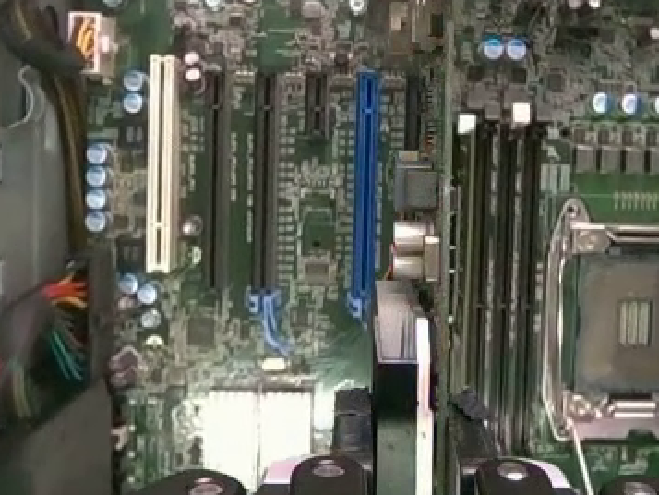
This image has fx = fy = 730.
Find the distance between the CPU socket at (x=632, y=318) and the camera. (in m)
0.303
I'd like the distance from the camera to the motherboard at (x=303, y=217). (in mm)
303
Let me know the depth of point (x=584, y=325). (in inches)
12.0
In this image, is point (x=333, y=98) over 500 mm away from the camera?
No
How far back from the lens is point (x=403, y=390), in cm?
13.8
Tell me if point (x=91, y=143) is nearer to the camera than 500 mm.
Yes
